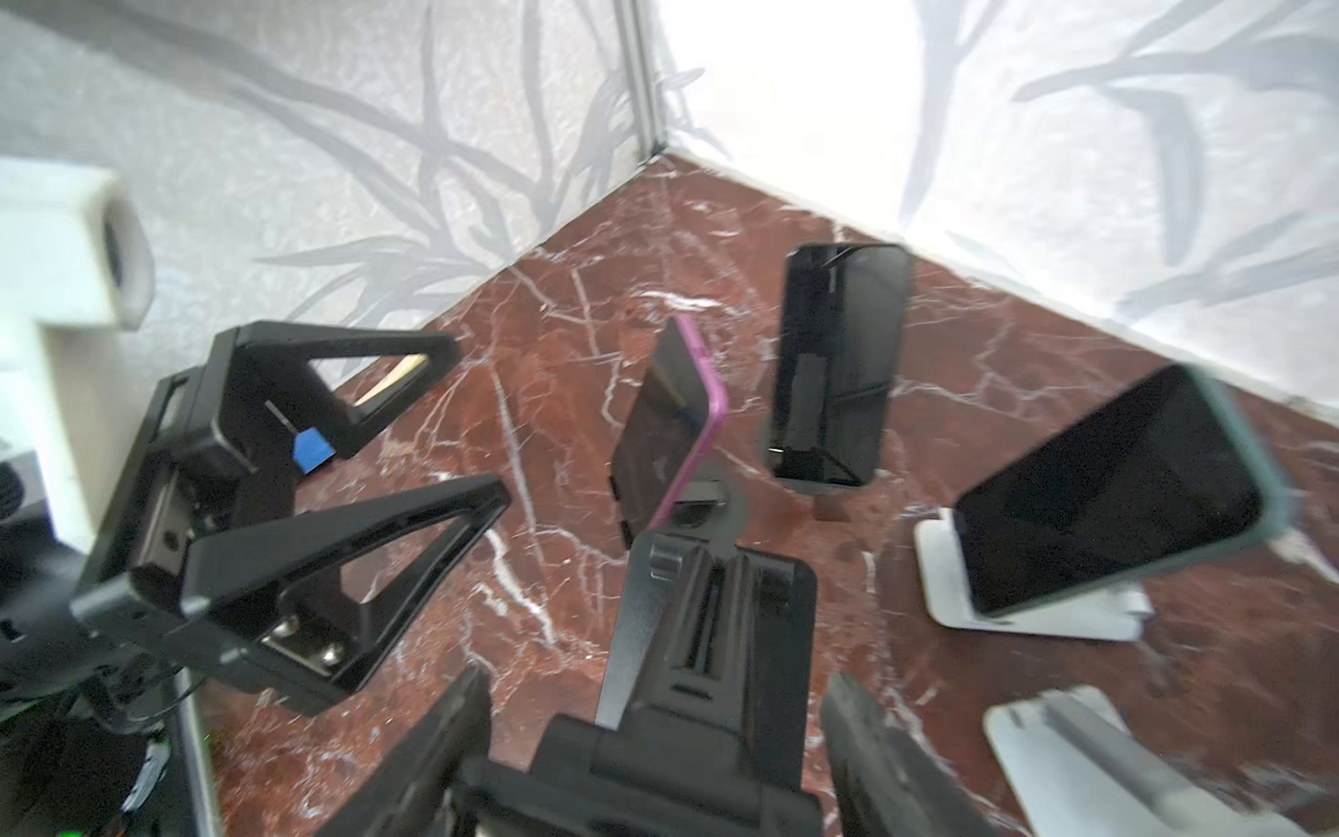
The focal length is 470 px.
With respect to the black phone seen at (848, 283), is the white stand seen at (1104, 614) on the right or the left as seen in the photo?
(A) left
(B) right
(B)
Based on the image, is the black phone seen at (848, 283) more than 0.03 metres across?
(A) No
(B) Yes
(B)
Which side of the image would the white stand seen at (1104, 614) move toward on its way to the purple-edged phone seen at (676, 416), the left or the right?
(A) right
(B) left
(B)
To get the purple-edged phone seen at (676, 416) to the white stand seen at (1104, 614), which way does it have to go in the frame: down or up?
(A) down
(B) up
(A)
